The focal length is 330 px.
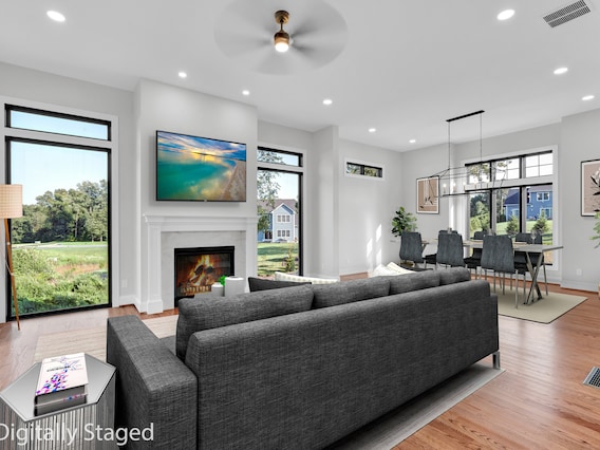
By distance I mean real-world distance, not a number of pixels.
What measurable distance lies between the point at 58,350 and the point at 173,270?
1634mm

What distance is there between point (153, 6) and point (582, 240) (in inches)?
275

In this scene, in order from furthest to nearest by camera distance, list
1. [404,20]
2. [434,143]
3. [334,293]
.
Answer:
[434,143] → [404,20] → [334,293]

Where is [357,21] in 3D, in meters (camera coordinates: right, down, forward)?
(0.53, -1.88, 3.02)

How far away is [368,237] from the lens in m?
7.79

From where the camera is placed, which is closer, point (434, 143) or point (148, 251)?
point (148, 251)

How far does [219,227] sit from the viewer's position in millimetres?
4793

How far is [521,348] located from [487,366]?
2.20 feet

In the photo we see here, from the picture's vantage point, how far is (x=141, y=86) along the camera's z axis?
164 inches

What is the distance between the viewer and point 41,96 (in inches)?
155

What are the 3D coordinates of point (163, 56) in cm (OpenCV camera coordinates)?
(-153, -188, 362)

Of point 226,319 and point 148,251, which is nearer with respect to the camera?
point 226,319

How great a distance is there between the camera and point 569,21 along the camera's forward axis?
2995 mm

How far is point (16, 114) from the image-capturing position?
12.7ft

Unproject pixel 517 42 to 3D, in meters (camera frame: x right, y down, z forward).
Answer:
(2.22, -1.86, 3.35)

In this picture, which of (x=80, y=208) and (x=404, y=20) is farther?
(x=80, y=208)

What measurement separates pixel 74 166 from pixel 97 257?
1235 millimetres

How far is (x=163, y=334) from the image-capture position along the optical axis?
132 inches

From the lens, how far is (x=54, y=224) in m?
4.14

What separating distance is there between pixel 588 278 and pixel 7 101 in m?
8.73

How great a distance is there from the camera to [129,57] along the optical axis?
144 inches

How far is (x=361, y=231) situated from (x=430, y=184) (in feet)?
6.81

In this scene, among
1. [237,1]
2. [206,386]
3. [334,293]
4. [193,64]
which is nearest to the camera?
[206,386]
